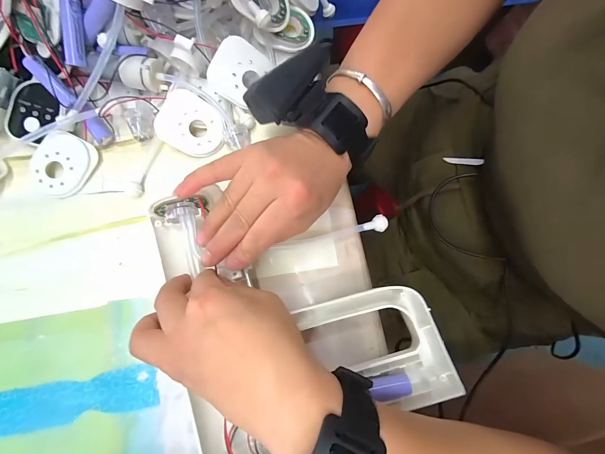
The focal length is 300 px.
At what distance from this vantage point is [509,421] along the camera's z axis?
1.802 feet

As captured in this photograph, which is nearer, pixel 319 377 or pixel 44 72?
pixel 319 377

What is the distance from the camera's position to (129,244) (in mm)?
261

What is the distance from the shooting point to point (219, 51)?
0.257 meters

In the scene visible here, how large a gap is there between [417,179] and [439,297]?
15.0cm

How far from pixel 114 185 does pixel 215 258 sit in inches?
5.30

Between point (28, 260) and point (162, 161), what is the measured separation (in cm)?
13.8

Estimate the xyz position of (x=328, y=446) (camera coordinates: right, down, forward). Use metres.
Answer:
(0.012, 0.099, 0.137)

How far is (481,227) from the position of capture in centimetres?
30.5

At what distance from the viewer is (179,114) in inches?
10.40

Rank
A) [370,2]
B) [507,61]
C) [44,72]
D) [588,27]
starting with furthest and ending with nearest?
[370,2]
[44,72]
[507,61]
[588,27]

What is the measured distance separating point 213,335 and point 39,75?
0.277 metres

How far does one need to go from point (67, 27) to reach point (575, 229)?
0.385 m

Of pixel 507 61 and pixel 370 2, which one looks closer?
pixel 507 61

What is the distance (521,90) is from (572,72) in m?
0.034

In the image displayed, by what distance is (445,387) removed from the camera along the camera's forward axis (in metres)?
0.217

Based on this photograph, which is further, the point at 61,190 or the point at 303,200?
the point at 61,190

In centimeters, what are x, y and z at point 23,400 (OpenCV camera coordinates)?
(-21.5, 13.4, 23.4)

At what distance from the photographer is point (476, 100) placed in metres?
0.327

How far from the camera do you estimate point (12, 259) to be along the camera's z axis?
25.6 cm

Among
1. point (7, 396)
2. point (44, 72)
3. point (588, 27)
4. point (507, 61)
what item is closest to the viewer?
point (588, 27)

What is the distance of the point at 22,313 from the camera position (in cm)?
24.7

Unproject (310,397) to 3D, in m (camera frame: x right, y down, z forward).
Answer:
(0.004, 0.085, 0.151)
